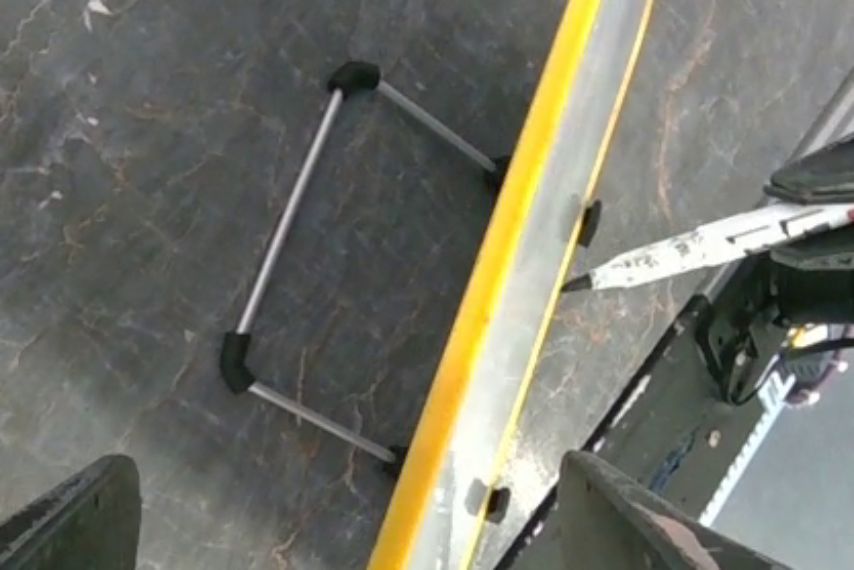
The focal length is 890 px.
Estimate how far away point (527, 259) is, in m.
0.200
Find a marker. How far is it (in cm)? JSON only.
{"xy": [703, 242], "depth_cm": 20.7}
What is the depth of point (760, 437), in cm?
62.6
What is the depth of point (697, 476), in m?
0.579
